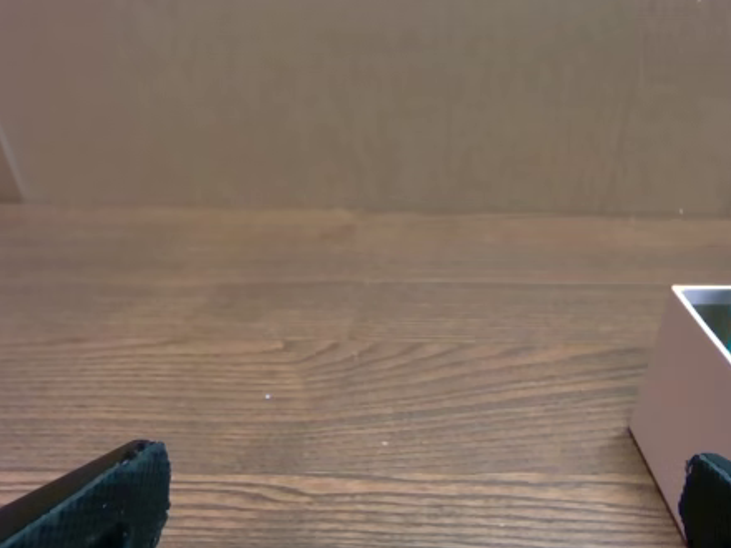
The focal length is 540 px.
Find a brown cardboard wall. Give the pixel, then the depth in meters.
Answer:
(389, 90), 0.545 meters

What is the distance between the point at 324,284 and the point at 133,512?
1.274 feet

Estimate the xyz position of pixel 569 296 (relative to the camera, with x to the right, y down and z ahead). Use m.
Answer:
(0.175, 0.019, 0.447)

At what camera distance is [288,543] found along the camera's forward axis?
263mm

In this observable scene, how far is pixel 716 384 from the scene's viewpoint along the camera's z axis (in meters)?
0.222

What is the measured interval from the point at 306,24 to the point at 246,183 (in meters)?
0.180

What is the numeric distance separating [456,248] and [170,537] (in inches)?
13.84

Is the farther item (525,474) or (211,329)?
(211,329)

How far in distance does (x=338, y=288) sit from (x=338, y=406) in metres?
0.144

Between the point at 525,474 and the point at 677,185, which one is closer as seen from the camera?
the point at 525,474

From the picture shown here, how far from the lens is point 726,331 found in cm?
27.3

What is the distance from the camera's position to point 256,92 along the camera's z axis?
0.558 m

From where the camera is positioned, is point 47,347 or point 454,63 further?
point 454,63

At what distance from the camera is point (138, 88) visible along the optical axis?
1.862ft

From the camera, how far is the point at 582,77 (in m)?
0.521

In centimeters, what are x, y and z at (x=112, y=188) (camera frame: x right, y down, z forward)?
(-27.7, -9.4, 62.8)

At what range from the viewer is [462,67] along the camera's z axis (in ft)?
1.729

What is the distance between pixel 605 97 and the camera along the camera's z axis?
52.9cm
